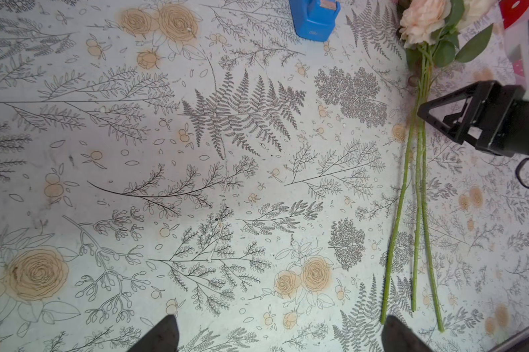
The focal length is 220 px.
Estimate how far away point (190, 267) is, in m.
0.22
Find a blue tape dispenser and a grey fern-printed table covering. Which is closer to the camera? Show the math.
Blue tape dispenser: pixel (314, 5), depth ≈ 26.8 cm
Grey fern-printed table covering: pixel (187, 143), depth ≈ 23.2 cm
Comparison: 23.2 < 26.8
Answer: grey fern-printed table covering
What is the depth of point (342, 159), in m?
0.30
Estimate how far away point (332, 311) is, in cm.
27.1
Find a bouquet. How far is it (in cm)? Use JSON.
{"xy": [435, 13], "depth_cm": 30.9}
